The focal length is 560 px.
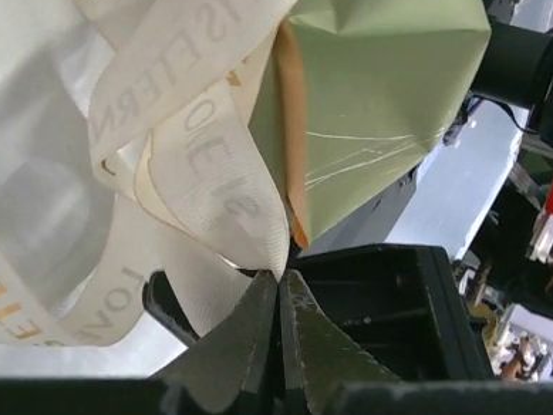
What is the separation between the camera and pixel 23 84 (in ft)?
0.503

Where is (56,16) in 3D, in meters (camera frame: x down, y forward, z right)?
(-0.052, 0.154, -0.060)

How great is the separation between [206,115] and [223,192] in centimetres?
1.9

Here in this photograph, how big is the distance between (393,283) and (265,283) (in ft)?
0.177

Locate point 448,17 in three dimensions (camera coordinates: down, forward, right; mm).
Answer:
(-65, 191, 59)

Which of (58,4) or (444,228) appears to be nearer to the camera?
(58,4)

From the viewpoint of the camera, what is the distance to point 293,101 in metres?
0.184

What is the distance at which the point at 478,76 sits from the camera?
0.459m

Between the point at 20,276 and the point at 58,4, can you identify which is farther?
the point at 20,276

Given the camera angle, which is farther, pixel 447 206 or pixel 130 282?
pixel 447 206

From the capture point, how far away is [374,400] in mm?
32

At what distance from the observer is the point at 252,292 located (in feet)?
0.404

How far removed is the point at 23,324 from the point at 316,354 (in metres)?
0.123

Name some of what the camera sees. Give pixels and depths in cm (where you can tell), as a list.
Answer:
- ribbon (209, 37)
- green paper (380, 37): 18.5 cm

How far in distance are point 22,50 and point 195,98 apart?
0.177 ft

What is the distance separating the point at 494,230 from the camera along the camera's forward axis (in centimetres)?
313.4

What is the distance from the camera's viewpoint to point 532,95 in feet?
1.445

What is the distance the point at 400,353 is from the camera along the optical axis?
0.157 metres
